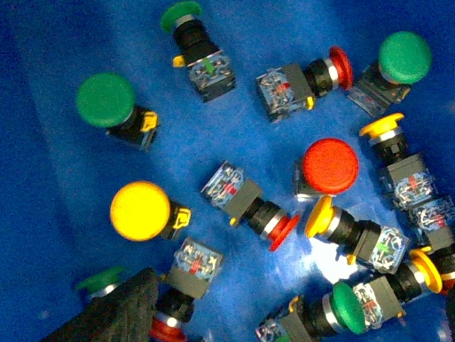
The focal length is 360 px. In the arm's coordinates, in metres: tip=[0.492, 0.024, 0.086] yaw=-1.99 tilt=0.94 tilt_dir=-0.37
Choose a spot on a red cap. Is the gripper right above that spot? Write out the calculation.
Red cap: at (333, 165)
Where the gripper would land: (290, 330)
Offset right in the picture ≈ 0.028 m
Offset up in the picture ≈ 0.100 m
Picture right, in the arm's axes = (cos(yaw), sin(yaw)) = (cos(-1.99), sin(-1.99)) = (-0.407, -0.913)
Picture up, in the arm's axes = (-sin(yaw), cos(yaw)) = (0.913, -0.407)
Move = offset right × picture right + offset up × picture up = 0.028 × (-0.407, -0.913) + 0.100 × (0.913, -0.407) = (0.080, -0.066) m
Goal = tip + move = (0.492, 0.024) + (0.080, -0.066) = (0.572, -0.042) m
Length of the move = √(0.080² + (-0.066)²) = 0.104 m
Lined up (within 0.02 m)? 0.104 ≥ 0.02, so no
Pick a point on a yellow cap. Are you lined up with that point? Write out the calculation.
Yellow cap: at (137, 211)
Where the gripper would land: (290, 330)
Offset right in the picture ≈ -0.100 m
Offset up in the picture ≈ 0.066 m
Picture right, in the arm's axes = (cos(yaw), sin(yaw)) = (cos(-1.99), sin(-1.99)) = (-0.407, -0.913)
Picture up, in the arm's axes = (-sin(yaw), cos(yaw)) = (0.913, -0.407)
Move = offset right × picture right + offset up × picture up = -0.100 × (-0.407, -0.913) + 0.066 × (0.913, -0.407) = (0.101, 0.064) m
Goal = tip + move = (0.492, 0.024) + (0.101, 0.064) = (0.593, 0.088) m
Length of the move = √(0.101² + 0.064²) = 0.120 m
Lined up (within 0.02 m)? 0.120 ≥ 0.02, so no
